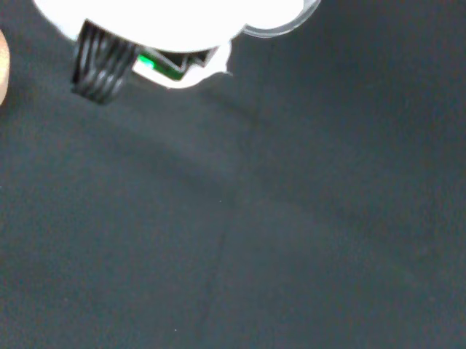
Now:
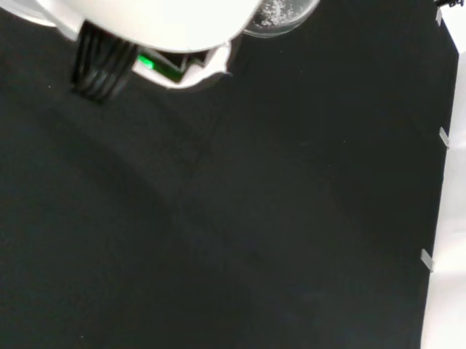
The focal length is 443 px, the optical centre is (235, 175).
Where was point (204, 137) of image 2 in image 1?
[252, 105]
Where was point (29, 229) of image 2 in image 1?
[96, 232]
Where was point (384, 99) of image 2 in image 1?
[456, 16]
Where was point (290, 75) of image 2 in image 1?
[333, 19]
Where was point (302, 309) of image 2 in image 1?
[419, 262]
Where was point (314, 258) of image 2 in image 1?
[417, 204]
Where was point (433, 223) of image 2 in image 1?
out of view
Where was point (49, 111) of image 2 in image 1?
[87, 117]
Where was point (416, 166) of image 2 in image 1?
out of view
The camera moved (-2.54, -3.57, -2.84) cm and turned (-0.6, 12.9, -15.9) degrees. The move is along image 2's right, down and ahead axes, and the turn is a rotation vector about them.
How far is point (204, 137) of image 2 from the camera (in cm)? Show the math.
In image 1: (252, 105)
Lens distortion: small
With the camera's turn undone = (252, 105) rotated by (0.6, -12.9, 15.9) degrees = (172, 93)
Disparity in y = 93 - 137 = -44 px
Pixels from centre = 93 - 175 = -82 px
Depth = (focal length * move down - pixels from centre * move ahead) / disparity = (443 * (-3.57) - (-82) * (-2.84)) / (-44) = (-1581.51 - 232.88) / (-44) = -1814.39 / (-44) = 41.2 cm
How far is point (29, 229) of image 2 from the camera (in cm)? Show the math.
In image 1: (96, 232)
Lens distortion: small
With the camera's turn undone = (96, 232) rotated by (0.6, -12.9, 15.9) degrees = (-34, 174)
Disparity in x = -34 - 29 = -63 px
Pixels from centre = -34 - 235 = -269 px
Depth = (focal length * move right - pixels from centre * move ahead) / disparity = (443 * (-2.54) - (-269) * (-2.84)) / (-63) = (-1125.22 - 763.96) / (-63) = -1889.18 / (-63) = 30.0 cm
